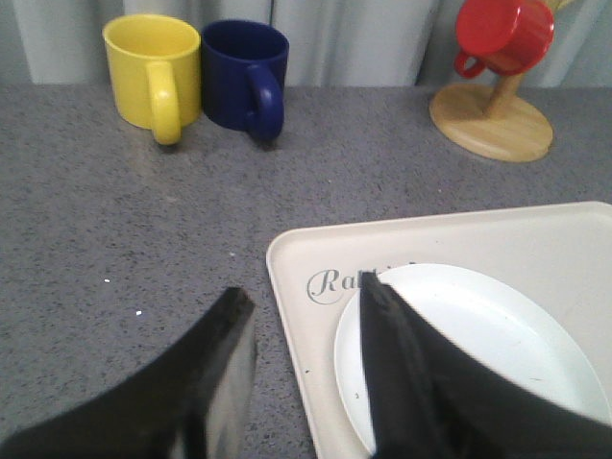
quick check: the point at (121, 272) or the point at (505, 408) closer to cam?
The point at (505, 408).

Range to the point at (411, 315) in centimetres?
10.1 cm.

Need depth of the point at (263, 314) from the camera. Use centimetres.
35.2 cm.

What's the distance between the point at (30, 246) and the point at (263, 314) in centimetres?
18.6 cm.

